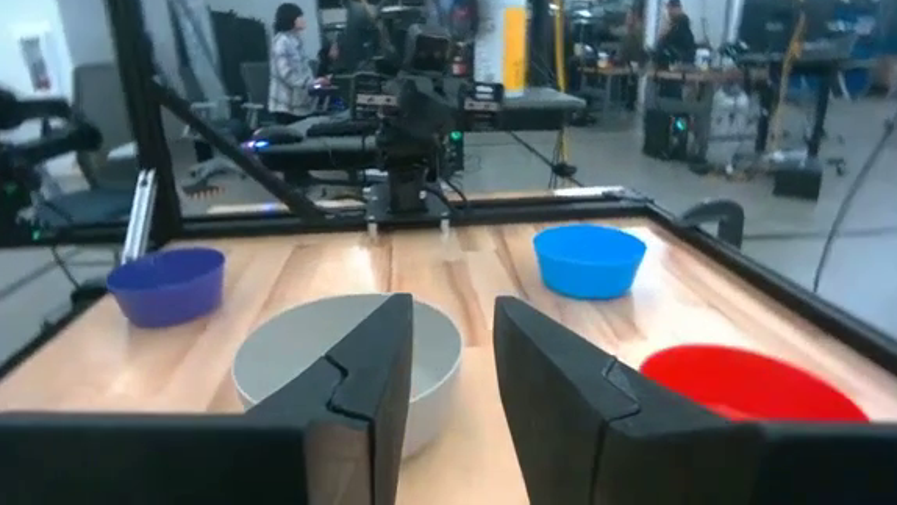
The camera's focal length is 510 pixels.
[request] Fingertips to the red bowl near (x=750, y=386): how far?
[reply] Approximately 33.3 cm
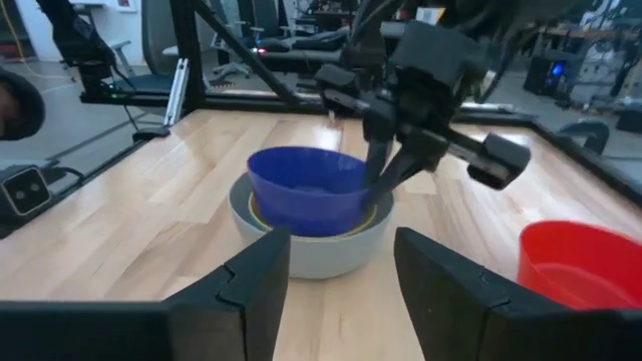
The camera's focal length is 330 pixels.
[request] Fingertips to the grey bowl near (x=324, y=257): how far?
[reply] Approximately 17.2 cm
